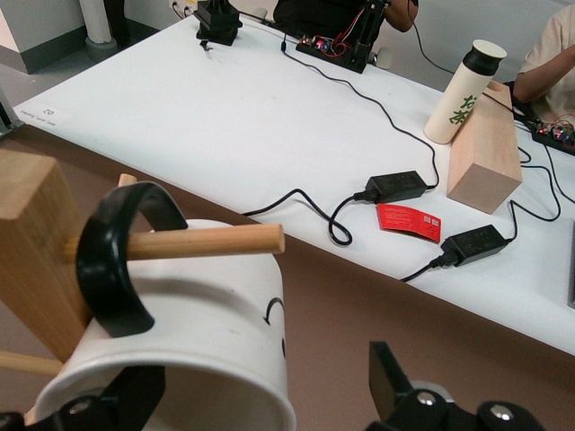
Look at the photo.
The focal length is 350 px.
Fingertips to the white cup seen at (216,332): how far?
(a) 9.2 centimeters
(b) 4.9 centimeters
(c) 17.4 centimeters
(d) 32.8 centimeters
b
